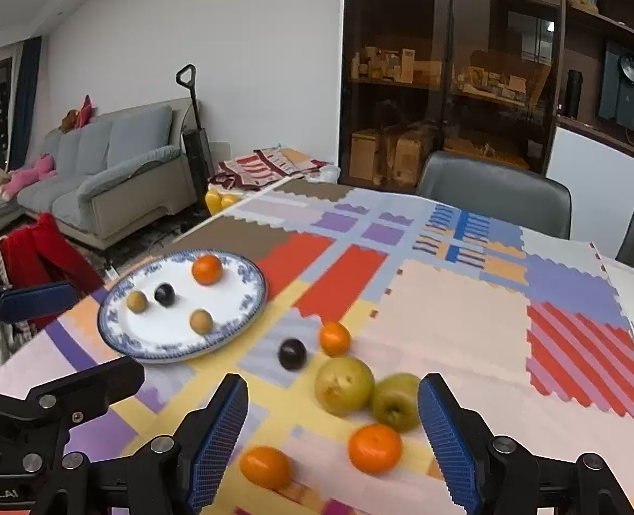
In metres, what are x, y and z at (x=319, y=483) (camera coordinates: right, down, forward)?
(0.000, 0.166, 0.204)

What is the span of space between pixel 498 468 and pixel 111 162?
2.908 m

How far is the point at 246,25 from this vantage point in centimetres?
157.3

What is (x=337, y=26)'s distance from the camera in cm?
138.4

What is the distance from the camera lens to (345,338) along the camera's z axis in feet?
1.009

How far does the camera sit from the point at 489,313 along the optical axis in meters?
0.371

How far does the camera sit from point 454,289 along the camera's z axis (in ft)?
1.357

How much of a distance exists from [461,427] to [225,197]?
1.388 meters

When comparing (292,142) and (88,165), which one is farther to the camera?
(88,165)

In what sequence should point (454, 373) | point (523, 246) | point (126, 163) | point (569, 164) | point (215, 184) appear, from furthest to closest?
point (126, 163) > point (215, 184) > point (569, 164) > point (523, 246) > point (454, 373)

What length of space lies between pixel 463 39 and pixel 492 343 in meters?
1.237

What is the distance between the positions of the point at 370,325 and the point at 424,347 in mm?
64

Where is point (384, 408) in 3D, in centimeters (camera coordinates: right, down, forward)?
(5.1, 11.4, 23.0)

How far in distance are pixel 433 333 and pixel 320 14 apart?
171.4 centimetres

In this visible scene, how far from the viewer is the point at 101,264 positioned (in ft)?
5.988

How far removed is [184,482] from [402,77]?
143.1 cm

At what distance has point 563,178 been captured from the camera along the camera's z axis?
0.890m

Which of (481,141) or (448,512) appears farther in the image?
(481,141)

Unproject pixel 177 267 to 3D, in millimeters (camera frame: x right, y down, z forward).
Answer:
(-200, 12, 447)

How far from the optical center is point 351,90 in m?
1.270

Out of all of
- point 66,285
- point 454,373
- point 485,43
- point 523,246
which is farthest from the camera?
point 485,43

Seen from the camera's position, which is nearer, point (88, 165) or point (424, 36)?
point (424, 36)

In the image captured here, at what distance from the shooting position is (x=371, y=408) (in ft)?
0.788
